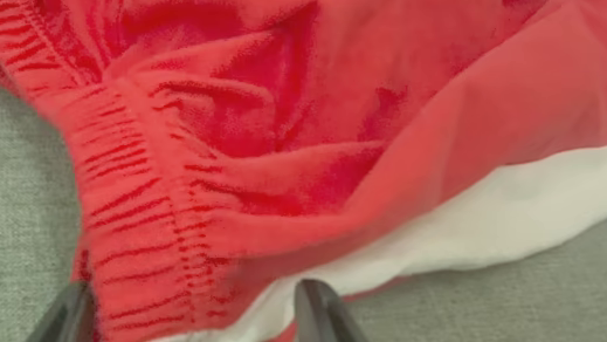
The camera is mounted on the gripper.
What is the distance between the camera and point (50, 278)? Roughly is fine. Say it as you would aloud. one hundred twenty-seven millimetres
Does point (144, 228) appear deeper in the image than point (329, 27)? no
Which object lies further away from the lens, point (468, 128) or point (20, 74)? point (468, 128)
